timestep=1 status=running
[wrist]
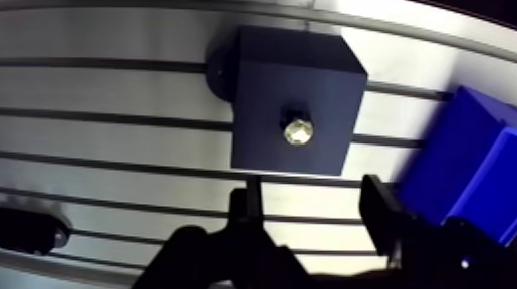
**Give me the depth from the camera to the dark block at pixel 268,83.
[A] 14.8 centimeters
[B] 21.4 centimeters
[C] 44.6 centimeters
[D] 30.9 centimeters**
B

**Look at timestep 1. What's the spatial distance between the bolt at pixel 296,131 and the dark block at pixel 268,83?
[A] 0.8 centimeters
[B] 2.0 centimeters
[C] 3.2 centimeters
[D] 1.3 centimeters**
C

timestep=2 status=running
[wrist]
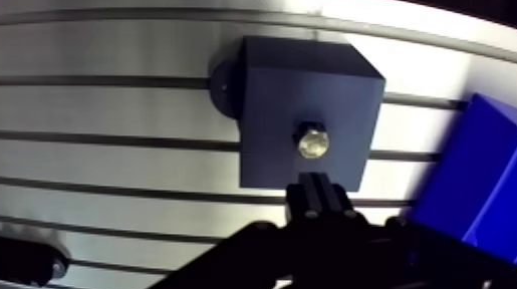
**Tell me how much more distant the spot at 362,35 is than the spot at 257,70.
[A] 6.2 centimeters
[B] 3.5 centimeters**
A

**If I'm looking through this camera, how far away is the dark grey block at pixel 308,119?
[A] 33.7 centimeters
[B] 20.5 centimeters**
B

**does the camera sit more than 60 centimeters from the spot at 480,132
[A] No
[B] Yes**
A

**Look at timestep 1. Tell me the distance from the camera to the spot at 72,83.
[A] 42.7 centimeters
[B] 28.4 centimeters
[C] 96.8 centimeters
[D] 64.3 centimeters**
B

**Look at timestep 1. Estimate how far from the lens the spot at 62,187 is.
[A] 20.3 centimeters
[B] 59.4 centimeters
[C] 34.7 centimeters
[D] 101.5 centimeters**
C

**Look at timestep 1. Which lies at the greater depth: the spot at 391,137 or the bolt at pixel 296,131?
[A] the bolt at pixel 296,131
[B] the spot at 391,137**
B

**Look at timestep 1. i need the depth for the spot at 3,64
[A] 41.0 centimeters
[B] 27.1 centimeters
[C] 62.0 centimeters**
B

